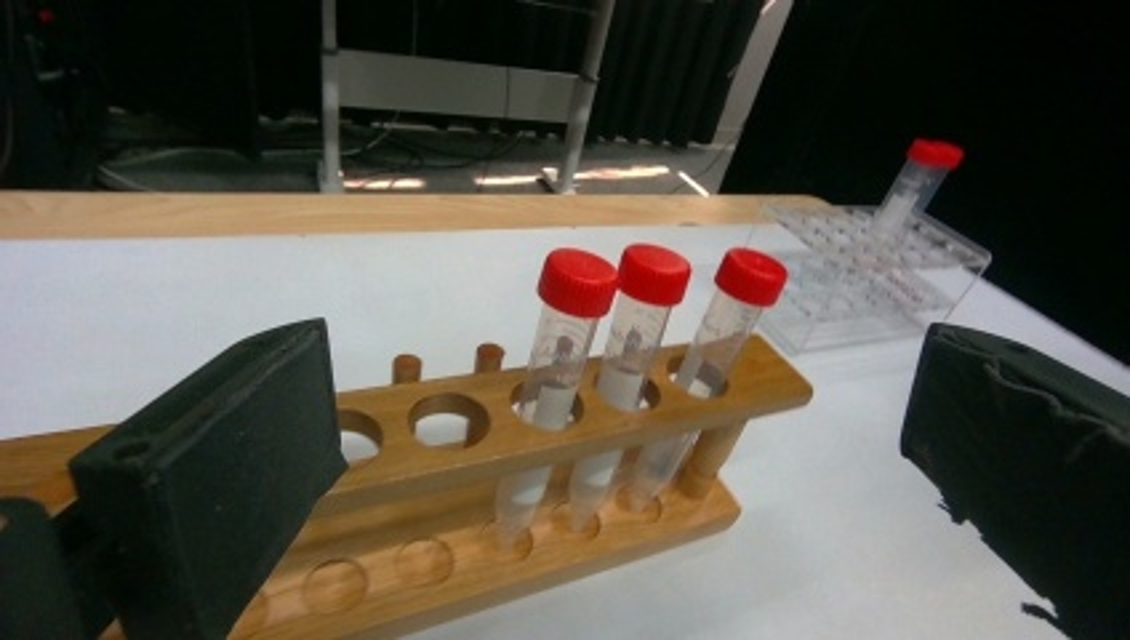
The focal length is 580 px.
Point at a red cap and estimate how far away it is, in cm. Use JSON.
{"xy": [579, 273], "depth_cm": 15.2}
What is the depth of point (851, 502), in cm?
29.1
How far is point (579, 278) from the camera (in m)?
0.150
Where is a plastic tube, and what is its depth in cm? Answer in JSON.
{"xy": [654, 268], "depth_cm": 16.2}
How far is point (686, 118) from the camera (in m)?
2.593
